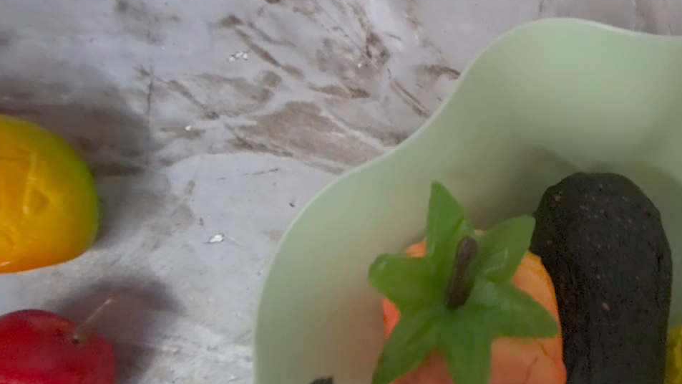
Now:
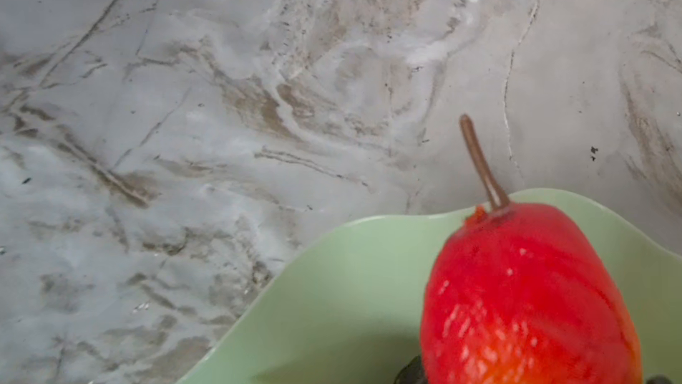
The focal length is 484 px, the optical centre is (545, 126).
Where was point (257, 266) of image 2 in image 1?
[372, 39]
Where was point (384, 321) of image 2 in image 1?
[545, 132]
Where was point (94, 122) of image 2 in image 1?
out of view
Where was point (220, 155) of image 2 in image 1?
out of view
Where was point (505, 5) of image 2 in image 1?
out of view
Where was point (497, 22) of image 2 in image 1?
out of view
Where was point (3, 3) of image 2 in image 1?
out of view
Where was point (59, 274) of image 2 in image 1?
out of view
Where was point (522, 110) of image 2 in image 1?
out of view
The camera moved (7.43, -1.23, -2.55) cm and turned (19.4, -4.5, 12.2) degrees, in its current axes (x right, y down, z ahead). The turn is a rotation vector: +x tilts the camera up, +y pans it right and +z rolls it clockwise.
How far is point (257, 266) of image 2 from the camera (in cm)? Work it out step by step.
In image 1: (372, 39)
Lens distortion: small, but non-square pixels can throw off triangulation
Depth by eye ≈ 20.6 cm
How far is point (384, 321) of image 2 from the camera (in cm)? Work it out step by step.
In image 1: (545, 132)
Lens distortion: small, but non-square pixels can throw off triangulation
Depth by eye ≈ 17.0 cm
